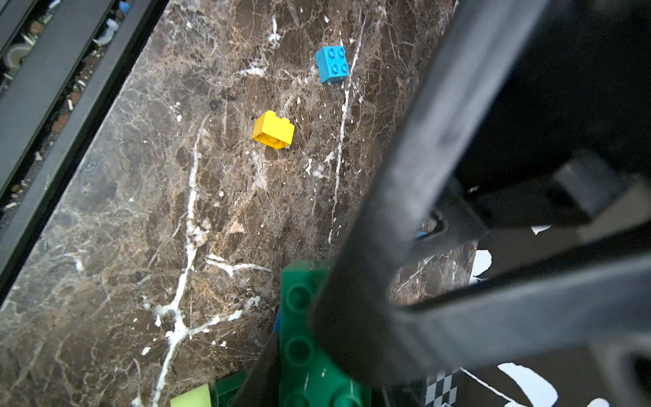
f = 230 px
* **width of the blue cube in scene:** 3.6 centimetres.
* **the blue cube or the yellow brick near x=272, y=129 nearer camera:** The yellow brick.
